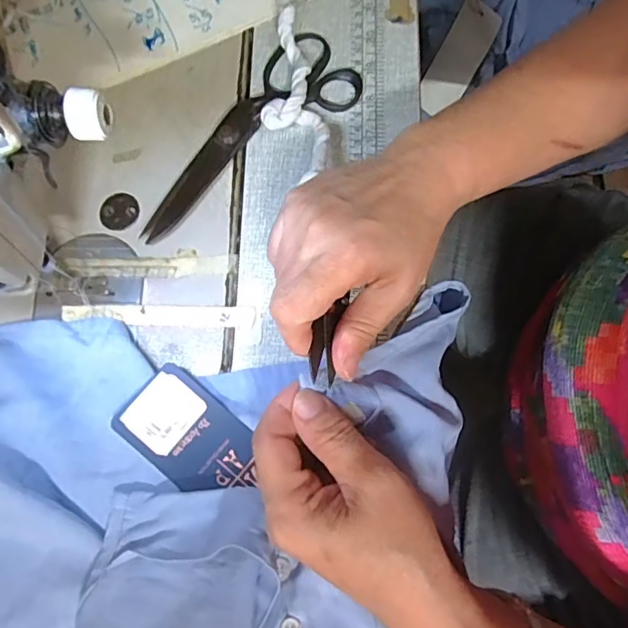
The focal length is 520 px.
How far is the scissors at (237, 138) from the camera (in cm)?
33.2
